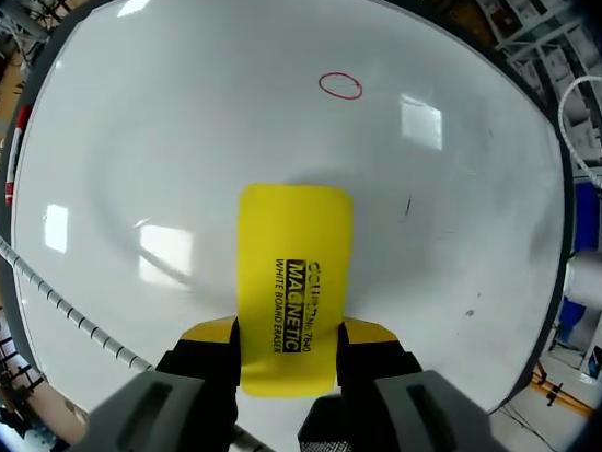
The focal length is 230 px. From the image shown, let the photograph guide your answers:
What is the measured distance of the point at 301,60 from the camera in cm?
15.0

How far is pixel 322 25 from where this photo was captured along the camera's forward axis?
15.0 centimetres

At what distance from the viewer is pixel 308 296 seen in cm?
9.6

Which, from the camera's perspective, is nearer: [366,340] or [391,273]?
[366,340]

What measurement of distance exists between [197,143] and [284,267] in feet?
0.37

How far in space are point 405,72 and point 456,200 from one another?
0.411 feet

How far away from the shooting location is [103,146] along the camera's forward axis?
132mm

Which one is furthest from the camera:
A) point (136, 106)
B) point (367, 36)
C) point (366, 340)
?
point (367, 36)

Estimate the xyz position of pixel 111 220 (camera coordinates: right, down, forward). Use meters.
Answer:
(-0.149, -0.003, 0.137)

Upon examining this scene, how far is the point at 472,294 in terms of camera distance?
0.18 m

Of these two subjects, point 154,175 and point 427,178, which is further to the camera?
point 427,178

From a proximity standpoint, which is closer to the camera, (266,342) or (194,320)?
(266,342)

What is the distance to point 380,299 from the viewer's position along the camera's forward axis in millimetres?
165

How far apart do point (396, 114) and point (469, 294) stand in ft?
0.60

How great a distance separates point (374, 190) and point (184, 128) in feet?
0.48

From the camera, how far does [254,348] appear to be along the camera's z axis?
3.71 inches

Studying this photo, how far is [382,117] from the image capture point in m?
0.16

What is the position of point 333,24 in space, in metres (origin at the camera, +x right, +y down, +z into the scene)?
(0.033, -0.186, 0.151)

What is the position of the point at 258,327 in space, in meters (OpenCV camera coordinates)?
(-0.018, 0.045, 0.094)

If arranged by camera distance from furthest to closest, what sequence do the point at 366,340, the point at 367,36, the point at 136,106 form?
the point at 367,36
the point at 136,106
the point at 366,340

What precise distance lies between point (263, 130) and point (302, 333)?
0.13 meters

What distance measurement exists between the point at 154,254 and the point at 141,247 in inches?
0.50

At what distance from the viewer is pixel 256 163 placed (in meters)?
0.15
